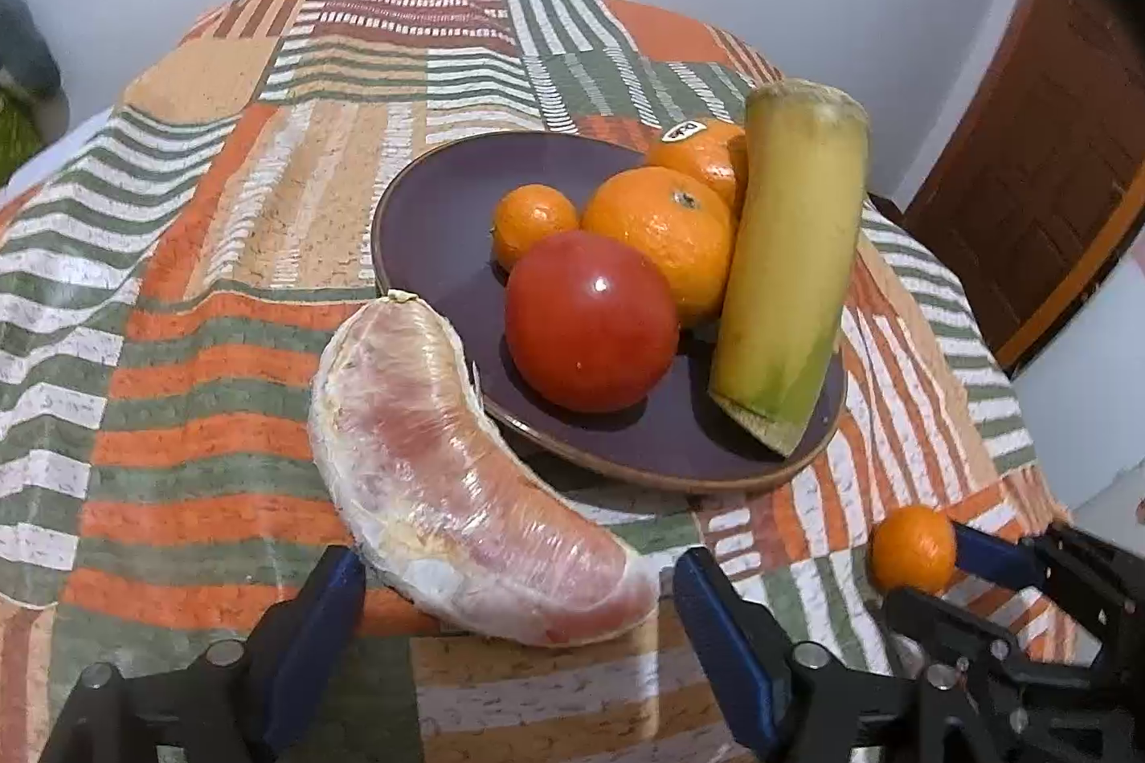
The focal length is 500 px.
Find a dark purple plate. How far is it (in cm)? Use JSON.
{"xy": [435, 226], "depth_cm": 16.9}
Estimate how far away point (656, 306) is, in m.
0.121
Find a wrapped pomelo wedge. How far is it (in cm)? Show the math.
Position in the image: (452, 469)
Endpoints: (376, 571), (514, 453)
Size in pixels = √((514 - 376)² + (571 - 453)²) = 182 px
Real size ≈ 4.4 cm
Distance from the camera = focal length · real size / size in pixels = 500 · 4.4 / 182 = 12.1 cm
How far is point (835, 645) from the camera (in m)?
0.122
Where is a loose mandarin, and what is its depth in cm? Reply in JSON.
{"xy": [911, 548], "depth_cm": 12.7}
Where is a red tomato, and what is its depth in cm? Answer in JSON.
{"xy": [590, 318], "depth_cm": 11.6}
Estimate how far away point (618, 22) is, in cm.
35.8
